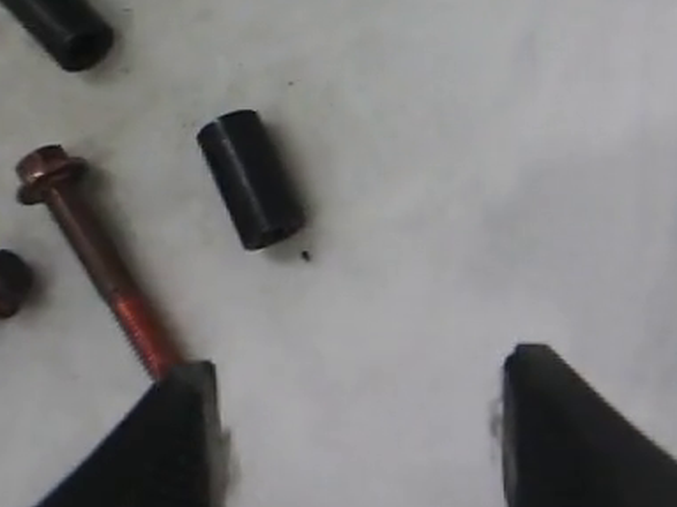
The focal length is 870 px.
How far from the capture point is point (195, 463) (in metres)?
0.114

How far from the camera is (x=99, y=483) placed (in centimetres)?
9.0

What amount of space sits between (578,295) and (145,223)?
0.374 feet

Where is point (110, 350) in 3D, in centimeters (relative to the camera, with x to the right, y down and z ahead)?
(-6.1, 2.6, 23.7)

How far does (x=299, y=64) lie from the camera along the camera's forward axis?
226mm

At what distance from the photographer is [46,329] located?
0.242m

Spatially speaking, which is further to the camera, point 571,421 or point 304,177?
point 304,177

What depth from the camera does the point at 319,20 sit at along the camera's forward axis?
0.225m

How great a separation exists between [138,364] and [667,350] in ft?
0.433

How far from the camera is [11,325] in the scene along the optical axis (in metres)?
0.245

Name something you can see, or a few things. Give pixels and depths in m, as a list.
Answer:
- loose bolt [103,265]: 0.232 m
- table [624,34]: 0.203 m

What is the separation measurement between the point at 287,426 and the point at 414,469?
0.109ft

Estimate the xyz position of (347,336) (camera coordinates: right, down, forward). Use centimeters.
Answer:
(0.2, 2.1, 22.1)

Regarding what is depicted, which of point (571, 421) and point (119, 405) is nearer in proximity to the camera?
point (571, 421)

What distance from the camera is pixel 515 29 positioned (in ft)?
0.691

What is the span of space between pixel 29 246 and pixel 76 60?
0.053m

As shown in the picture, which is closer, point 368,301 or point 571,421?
point 571,421

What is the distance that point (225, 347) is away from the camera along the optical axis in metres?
0.229
